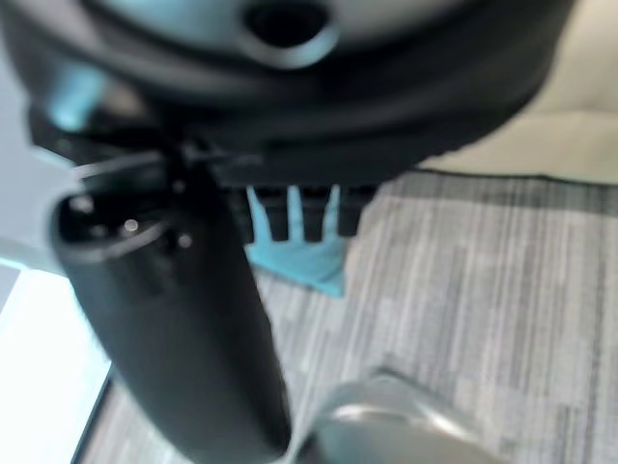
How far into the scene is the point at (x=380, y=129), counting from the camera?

0.056 metres

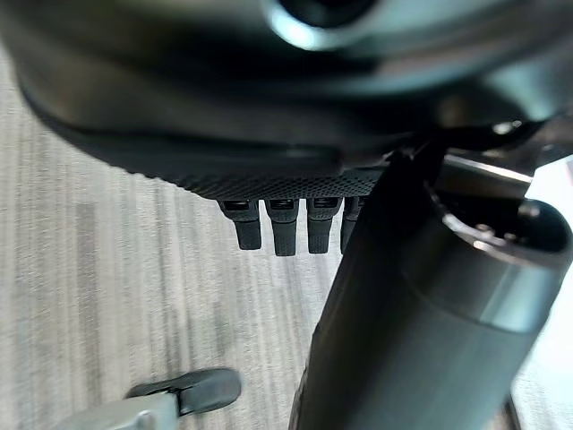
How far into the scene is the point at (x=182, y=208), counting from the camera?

0.590 metres

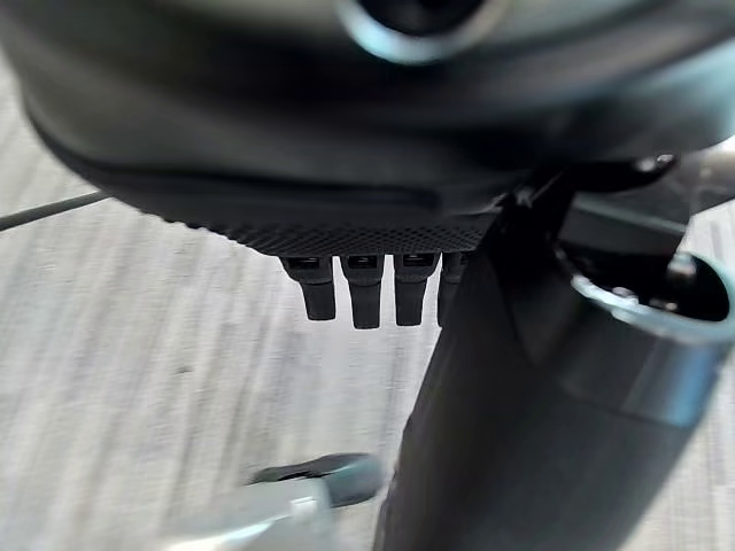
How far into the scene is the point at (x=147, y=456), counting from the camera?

0.504 metres

